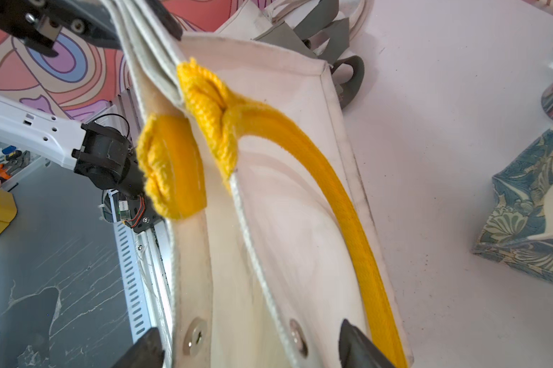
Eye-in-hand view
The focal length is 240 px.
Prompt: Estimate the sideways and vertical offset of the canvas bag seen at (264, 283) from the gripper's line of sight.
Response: It needs 3 millimetres to the right and 28 millimetres up.

